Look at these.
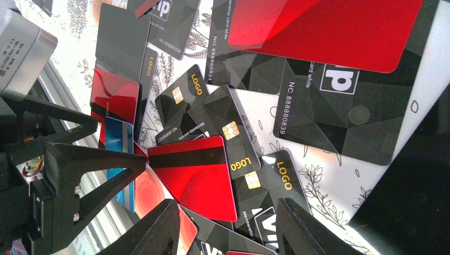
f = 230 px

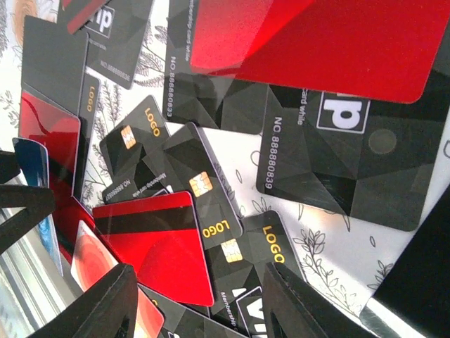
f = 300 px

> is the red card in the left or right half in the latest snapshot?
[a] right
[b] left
[a]
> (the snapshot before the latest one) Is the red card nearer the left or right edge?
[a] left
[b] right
[b]
